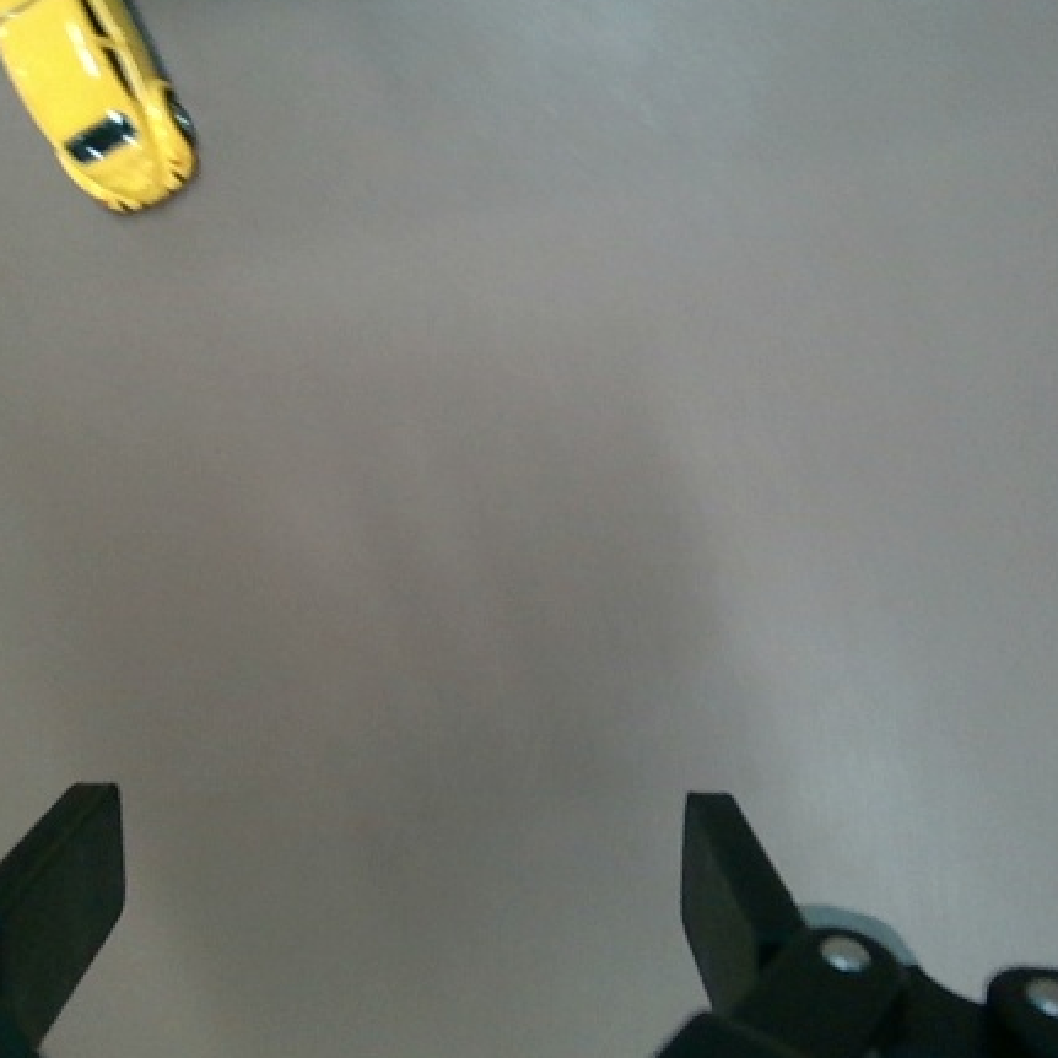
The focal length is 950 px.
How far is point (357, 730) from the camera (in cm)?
40.3
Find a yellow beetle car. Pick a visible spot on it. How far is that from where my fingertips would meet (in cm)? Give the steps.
Where the fingertips would meet: pixel (404, 844), depth ≈ 16.4 cm
Yellow beetle car: pixel (72, 45), depth ≈ 32.9 cm
Ahead = object depth − fingertip depth = 32.9 − 16.4 = 16.5 cm
Right of the fingertips ≈ -12.6 cm
Down from the fingertips ≈ -21.5 cm
Total distance = √(ahead² + right² + down²) = √(16.5² + (-12.6)² + (-21.5)²) = 29.9 cm
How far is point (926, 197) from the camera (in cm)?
33.0
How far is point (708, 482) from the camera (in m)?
0.36
